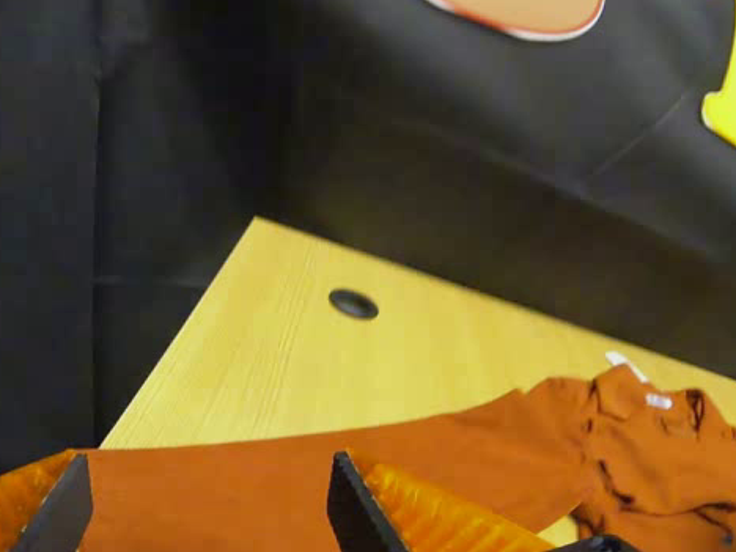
Q: how far away is the worktop located at 291,343 from the camera in this shot
(in cm) Roughly is fine. Just the number.
A: 39
Q: Identify whichever of the point at 318,247 and the point at 247,301 lies farther from the camera.
A: point at 318,247
Q: So how far away from us is the point at 170,35 in this picture (cm)? Roughly is fine. Just the number.
A: 46
Q: Find which of the point at 279,203 and the point at 10,206 lies farther from the camera.
A: point at 279,203
Q: Kindly provide the distance between the worktop located at 291,343 and the point at 279,203. (in cm) Roughly is fine. Just the number.
A: 27
